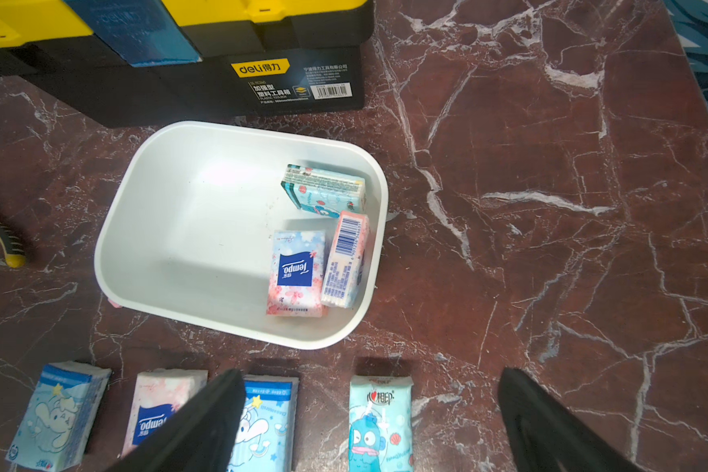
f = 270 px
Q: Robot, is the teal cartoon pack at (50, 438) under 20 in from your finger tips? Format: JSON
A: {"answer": true}
